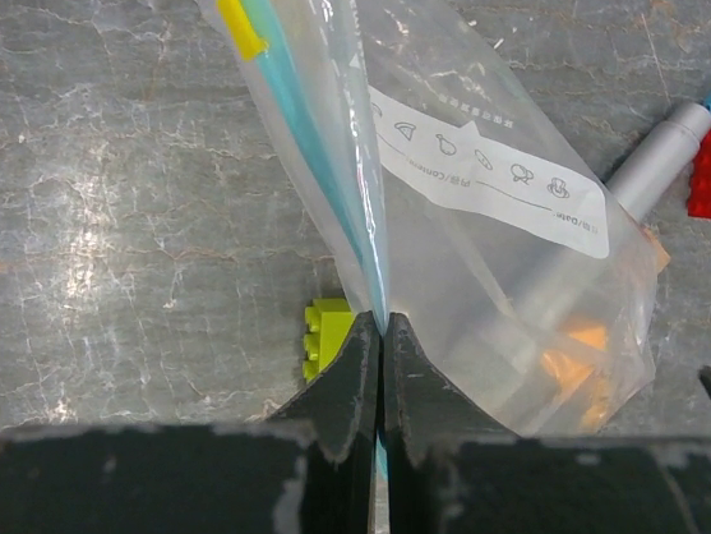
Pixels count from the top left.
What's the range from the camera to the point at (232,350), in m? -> about 0.316 meters
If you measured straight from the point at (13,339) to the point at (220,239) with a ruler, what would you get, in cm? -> about 11.4 centimeters
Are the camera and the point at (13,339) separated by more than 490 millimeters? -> no
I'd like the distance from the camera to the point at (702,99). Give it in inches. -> about 14.0 inches
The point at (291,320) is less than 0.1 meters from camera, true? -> no
